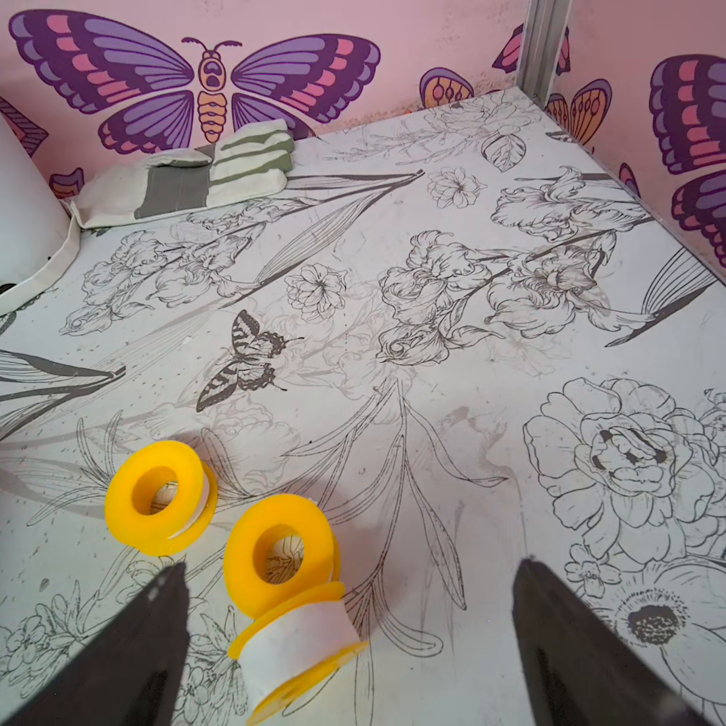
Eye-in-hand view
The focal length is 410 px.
Q: If the yellow-flanged spool at (298, 641) and the tape were swept rightward together in the camera's view, which of the tape or the yellow-flanged spool at (298, 641) would be at the back, liable to be bumped from behind?
[1] the yellow-flanged spool [2] the tape
A: 2
Q: After the wrist spins the camera 360 degrees about its viewing axis, where does the tape appear, left or right?
[1] right [2] left
A: 2
Q: Sweeping upward from the bottom border of the picture, would the tape be reached after the yellow-flanged spool at (298, 641)?
[1] no [2] yes
A: 2
